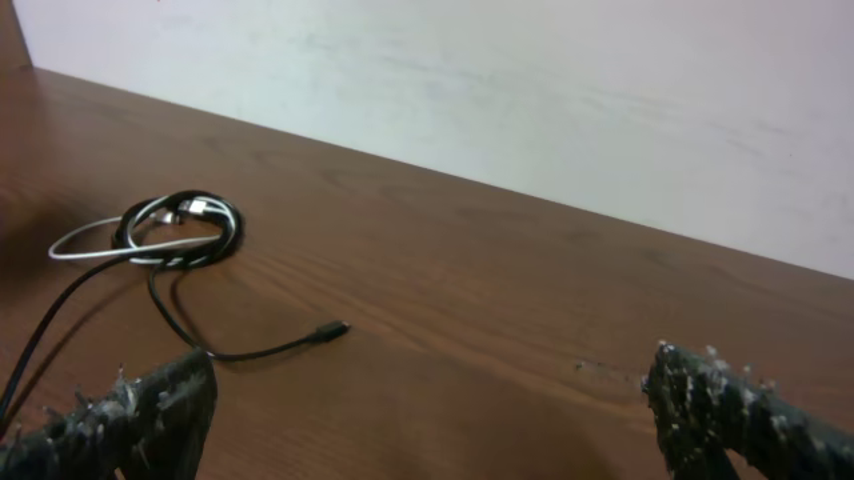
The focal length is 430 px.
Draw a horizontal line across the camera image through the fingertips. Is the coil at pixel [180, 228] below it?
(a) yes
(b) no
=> (b)
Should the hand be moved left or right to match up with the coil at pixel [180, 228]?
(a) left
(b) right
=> (a)
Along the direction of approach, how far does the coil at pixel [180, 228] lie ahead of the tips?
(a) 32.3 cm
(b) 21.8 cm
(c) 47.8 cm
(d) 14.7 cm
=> (a)
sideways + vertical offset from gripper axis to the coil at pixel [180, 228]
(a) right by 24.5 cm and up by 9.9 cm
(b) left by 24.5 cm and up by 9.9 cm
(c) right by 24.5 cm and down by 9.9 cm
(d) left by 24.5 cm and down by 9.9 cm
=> (d)
